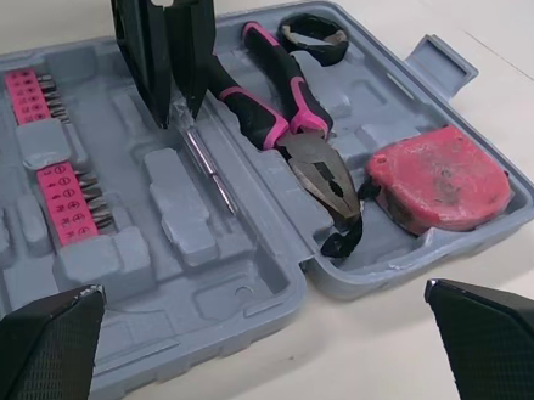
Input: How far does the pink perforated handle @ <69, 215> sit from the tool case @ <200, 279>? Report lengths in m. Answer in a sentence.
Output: The tool case @ <200, 279> and the pink perforated handle @ <69, 215> are 0.060 m apart.
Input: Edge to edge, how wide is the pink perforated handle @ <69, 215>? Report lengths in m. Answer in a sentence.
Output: The breadth of the pink perforated handle @ <69, 215> is about 0.016 m.
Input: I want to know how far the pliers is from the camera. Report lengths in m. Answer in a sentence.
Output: The distance between the lens and the pliers is 0.242 m.
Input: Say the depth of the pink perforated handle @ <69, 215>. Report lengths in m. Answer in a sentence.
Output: The image puts the pink perforated handle @ <69, 215> at a depth of 0.198 m.
